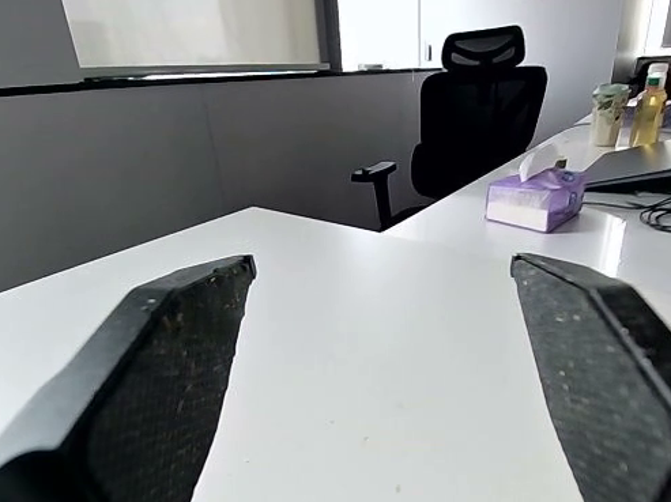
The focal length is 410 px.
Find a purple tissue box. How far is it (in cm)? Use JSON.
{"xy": [538, 204], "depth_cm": 55.4}
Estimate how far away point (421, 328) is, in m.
0.364
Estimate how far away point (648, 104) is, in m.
0.953
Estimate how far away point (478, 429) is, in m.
0.262
